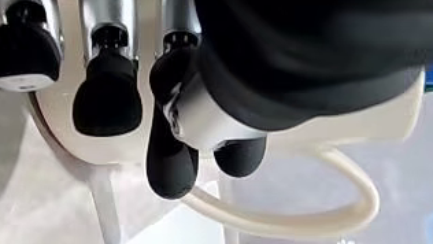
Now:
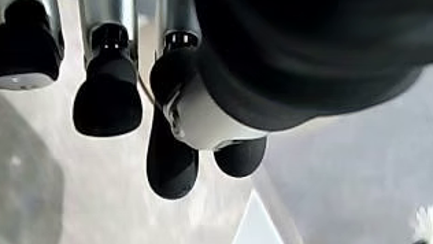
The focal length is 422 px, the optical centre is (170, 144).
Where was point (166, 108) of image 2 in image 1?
on the gripper
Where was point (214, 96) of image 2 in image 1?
on the gripper
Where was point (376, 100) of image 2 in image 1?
on the gripper
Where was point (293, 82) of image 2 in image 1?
on the gripper
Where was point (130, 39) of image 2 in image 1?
on the gripper
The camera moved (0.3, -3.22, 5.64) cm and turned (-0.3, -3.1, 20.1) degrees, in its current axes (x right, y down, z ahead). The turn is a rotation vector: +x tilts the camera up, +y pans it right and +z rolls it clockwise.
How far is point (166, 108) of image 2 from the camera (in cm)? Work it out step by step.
Match in image 1: it moves with the camera, so can't triangulate
Depth ≈ 11.5 cm
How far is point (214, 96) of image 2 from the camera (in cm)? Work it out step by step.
Match in image 1: it moves with the camera, so can't triangulate
Depth ≈ 8.3 cm
